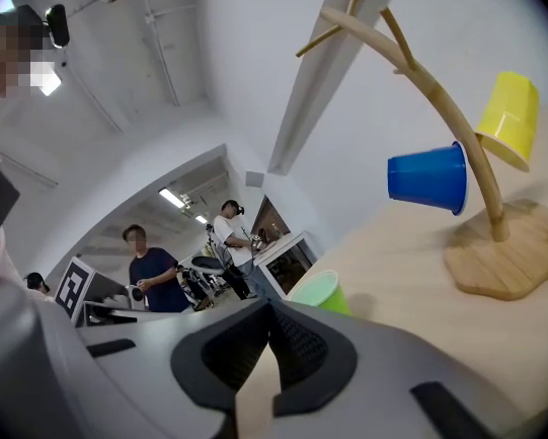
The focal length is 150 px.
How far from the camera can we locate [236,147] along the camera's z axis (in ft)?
5.58

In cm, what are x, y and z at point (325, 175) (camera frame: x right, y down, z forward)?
(40.7, -34.2, 114.7)

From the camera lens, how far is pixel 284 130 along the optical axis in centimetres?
106.5

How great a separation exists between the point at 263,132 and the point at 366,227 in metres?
1.16

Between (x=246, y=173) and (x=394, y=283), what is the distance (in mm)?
1717

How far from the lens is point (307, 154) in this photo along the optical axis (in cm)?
117.9

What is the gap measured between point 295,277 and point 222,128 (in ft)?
8.63

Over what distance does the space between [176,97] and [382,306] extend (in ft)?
9.05

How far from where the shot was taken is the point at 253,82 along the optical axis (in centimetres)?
90.1

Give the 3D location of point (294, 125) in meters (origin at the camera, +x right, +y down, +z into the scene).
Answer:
(0.160, -0.733, 1.075)

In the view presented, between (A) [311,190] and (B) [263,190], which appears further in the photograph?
(B) [263,190]

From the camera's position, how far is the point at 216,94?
59.70 inches

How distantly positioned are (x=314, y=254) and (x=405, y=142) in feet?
4.07

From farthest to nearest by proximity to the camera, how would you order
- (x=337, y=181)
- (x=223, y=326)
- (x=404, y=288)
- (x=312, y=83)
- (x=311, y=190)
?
(x=311, y=190) → (x=337, y=181) → (x=312, y=83) → (x=404, y=288) → (x=223, y=326)

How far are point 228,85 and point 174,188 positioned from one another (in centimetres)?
284.5

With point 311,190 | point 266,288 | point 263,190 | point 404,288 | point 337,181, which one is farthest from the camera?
point 263,190

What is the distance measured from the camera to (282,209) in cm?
180.4

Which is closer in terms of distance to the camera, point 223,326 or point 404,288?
point 223,326

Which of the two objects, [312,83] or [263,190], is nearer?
[312,83]

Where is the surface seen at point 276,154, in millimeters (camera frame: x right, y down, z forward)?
(21, -613, 1379)

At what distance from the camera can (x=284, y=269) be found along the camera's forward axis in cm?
326.3

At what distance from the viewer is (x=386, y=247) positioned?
0.29 m

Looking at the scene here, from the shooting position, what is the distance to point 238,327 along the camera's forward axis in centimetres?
7.0
